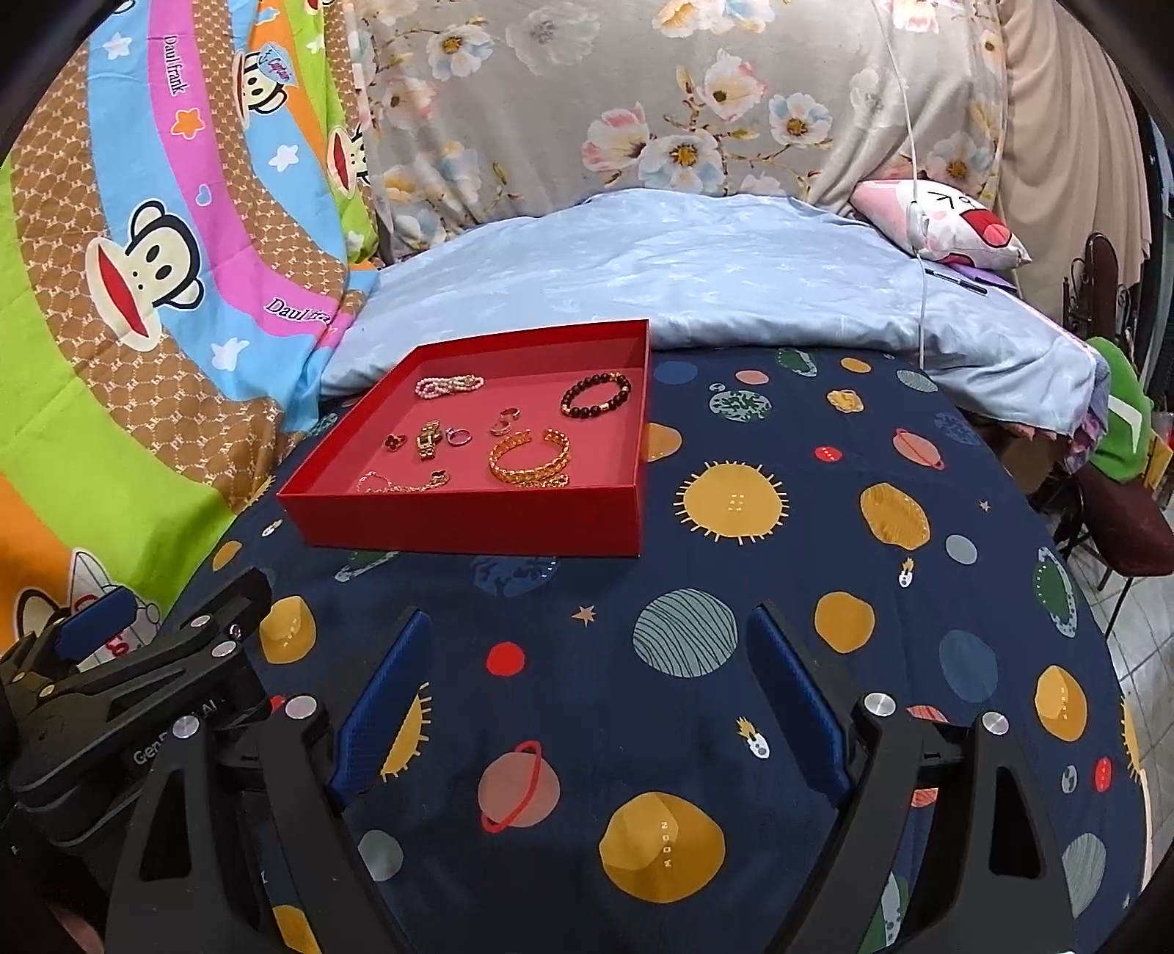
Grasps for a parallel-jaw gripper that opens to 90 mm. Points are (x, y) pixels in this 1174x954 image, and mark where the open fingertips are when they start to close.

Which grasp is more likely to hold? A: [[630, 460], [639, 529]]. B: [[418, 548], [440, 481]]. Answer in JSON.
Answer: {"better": "B", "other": "off_balance"}

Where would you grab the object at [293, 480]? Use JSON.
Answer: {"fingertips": [[338, 418], [381, 415]]}

